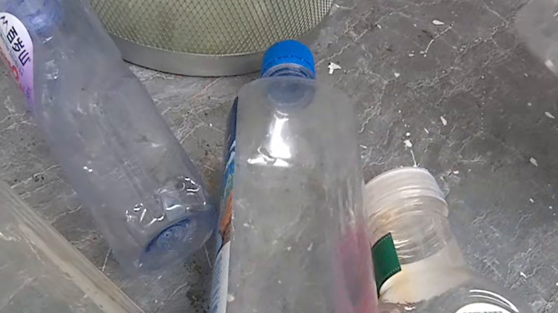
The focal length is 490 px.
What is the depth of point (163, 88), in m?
0.30
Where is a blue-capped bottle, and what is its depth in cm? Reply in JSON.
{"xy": [292, 306], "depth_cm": 17.4}
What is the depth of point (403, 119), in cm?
31.9
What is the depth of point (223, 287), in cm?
17.9
